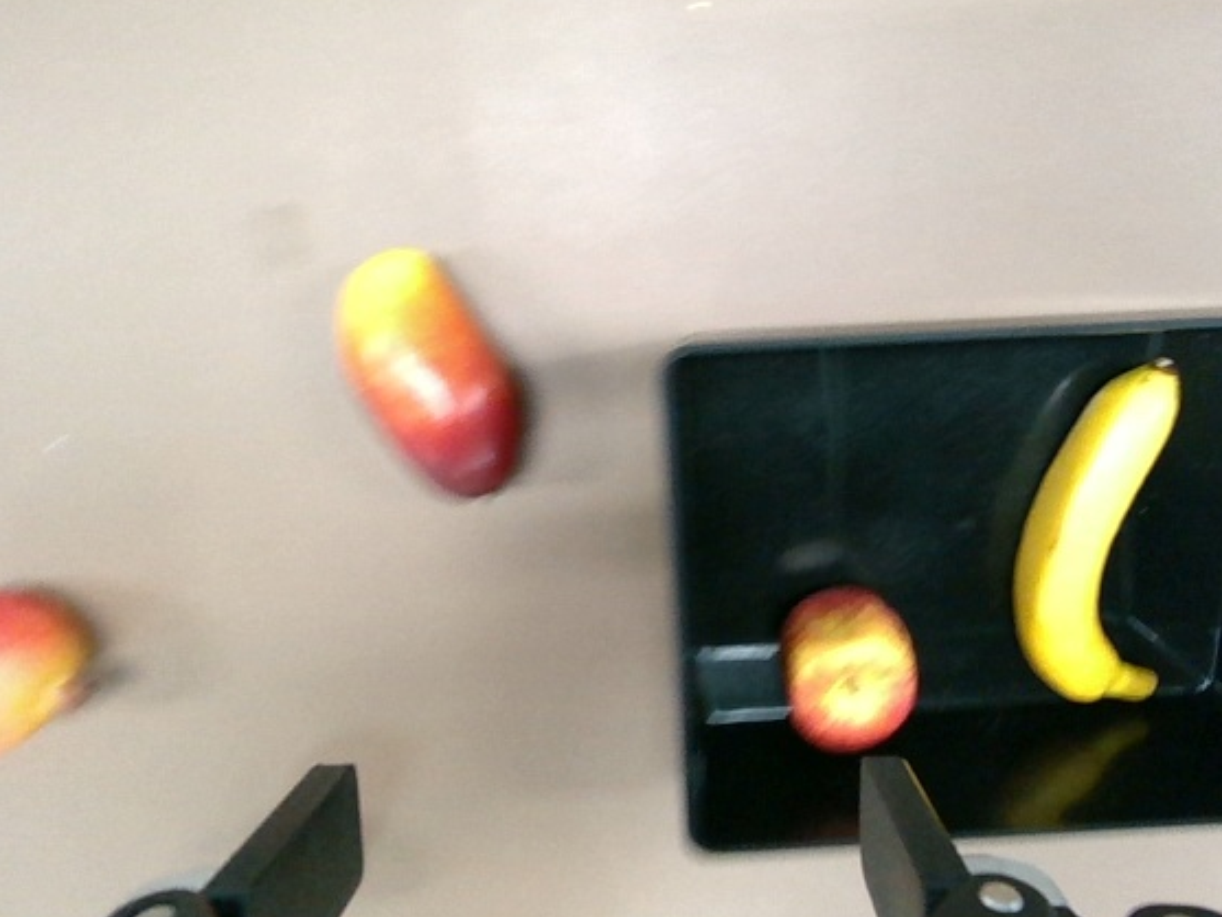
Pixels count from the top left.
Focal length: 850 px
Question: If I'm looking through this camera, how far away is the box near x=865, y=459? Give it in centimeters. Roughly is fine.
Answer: 45 cm.

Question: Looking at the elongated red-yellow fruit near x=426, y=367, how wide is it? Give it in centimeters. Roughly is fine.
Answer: 6 cm.

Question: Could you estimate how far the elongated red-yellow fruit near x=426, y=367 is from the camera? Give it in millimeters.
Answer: 379 mm.

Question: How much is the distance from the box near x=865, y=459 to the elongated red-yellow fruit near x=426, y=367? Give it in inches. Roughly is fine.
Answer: 9 in.

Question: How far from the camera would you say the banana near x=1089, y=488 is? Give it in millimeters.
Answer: 429 mm.

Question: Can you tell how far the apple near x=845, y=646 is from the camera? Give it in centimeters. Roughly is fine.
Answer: 42 cm.

